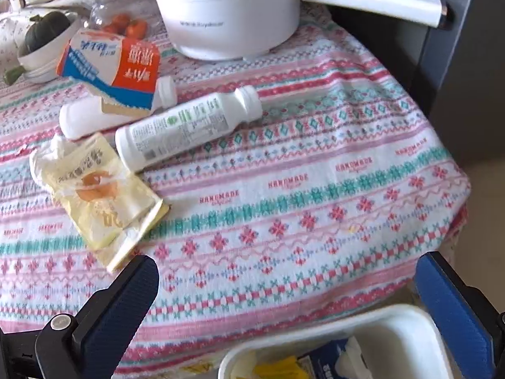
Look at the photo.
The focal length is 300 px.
[INFO] camera range to the white bin near [402, 347] (millimeters): 285
[INFO] the white bottle near [201, 120] width across (millimeters): 46
[INFO] viewer distance to the white bottle near [201, 120] (millimeters): 289
